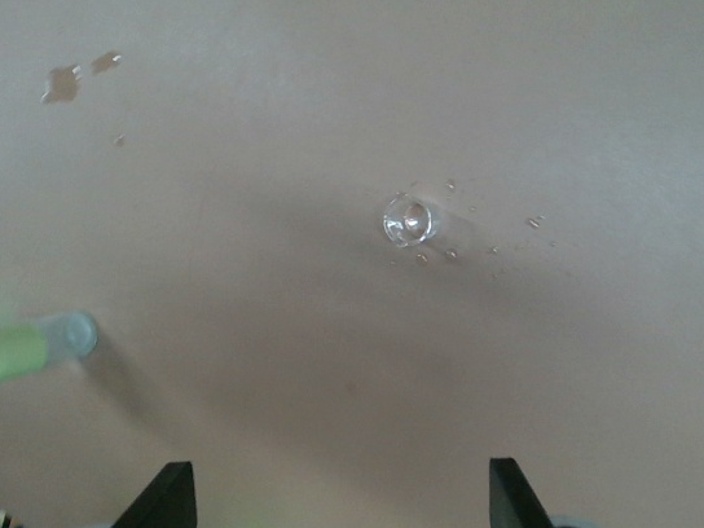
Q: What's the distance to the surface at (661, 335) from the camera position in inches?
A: 19.1 inches.
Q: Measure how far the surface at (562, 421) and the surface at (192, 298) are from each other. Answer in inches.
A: 19.5 inches.
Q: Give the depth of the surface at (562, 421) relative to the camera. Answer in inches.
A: 20.9 inches.
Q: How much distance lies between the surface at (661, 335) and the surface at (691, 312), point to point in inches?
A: 1.4 inches.
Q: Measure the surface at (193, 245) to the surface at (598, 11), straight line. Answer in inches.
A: 21.4 inches.
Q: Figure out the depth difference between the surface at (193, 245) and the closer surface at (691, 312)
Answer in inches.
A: 8.4 inches.
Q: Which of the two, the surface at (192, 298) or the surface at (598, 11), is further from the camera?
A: The surface at (192, 298).
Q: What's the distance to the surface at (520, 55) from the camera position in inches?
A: 20.1 inches.
